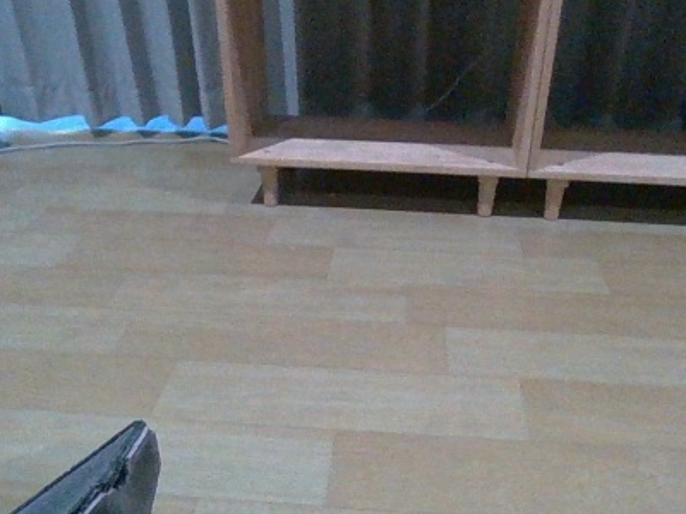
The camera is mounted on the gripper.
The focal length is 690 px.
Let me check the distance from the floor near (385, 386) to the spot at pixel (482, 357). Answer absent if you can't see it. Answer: 161 mm
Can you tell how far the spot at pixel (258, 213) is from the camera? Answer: 1458 mm
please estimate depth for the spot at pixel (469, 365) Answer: 975 mm
